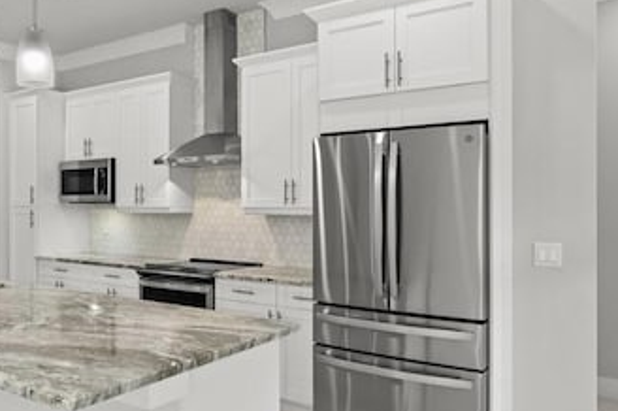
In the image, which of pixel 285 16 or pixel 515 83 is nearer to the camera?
pixel 515 83

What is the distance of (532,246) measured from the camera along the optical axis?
285 centimetres

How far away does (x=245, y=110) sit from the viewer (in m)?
4.21

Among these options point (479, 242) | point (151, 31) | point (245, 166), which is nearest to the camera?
point (479, 242)

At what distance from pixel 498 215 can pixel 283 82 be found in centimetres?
187

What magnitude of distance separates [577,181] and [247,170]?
2251 mm

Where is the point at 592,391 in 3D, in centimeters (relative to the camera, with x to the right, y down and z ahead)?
(128, 84, 273)

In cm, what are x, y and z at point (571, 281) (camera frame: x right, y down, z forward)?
(120, 35, 276)

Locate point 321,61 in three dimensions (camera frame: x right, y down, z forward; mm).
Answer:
(57, -815, 3263)

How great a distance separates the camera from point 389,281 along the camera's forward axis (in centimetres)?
291

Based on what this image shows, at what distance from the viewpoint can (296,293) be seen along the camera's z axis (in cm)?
362

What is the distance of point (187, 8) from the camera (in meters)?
4.60

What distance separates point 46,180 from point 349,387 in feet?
12.1

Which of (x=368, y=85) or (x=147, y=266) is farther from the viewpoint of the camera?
(x=147, y=266)

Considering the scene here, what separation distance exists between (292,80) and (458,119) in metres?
1.47

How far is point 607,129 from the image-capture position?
4.25 meters

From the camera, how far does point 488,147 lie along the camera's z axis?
280cm

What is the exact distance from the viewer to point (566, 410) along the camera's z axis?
2.78 meters

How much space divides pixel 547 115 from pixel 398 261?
98 centimetres

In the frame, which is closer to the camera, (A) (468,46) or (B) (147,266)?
(A) (468,46)

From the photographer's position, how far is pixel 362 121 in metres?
3.15

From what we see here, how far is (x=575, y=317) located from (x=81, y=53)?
16.8ft

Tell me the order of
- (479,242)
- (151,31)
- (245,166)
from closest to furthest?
(479,242) < (245,166) < (151,31)
